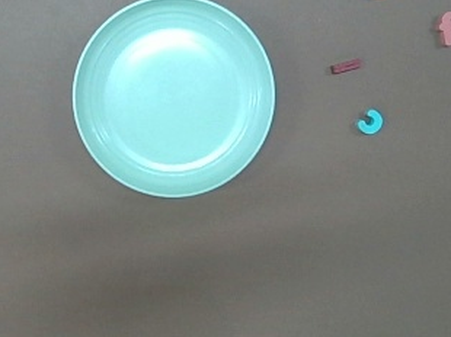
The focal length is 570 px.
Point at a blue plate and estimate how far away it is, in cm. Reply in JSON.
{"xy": [172, 79], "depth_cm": 56.8}
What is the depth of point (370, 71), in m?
0.572
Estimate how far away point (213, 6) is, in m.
0.532
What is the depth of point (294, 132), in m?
0.582
